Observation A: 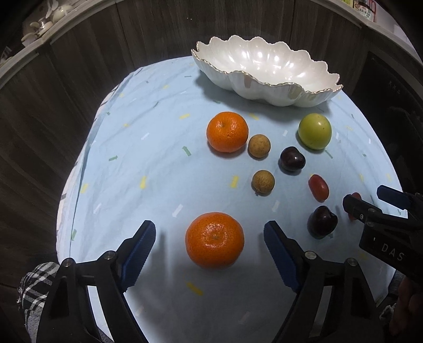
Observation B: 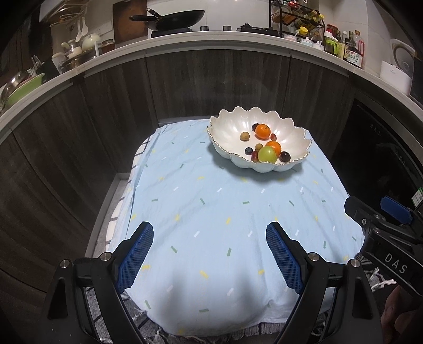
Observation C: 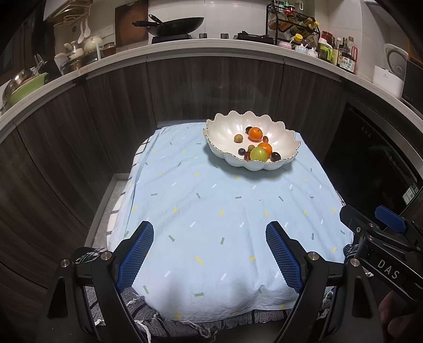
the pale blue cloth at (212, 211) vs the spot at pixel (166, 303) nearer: the spot at pixel (166, 303)
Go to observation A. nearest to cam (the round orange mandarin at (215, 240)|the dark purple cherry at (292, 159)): the round orange mandarin
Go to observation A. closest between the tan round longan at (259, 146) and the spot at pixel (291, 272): the spot at pixel (291, 272)
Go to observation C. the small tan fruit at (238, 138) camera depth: 48.9 cm
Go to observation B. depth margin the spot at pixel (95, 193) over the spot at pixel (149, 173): 35.5 cm
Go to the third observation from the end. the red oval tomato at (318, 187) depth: 14.6 cm
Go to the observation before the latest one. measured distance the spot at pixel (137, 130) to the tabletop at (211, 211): 64.6 cm
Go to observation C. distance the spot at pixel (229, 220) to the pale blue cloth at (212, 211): 4.2 cm
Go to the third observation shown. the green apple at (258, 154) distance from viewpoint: 40.0 cm
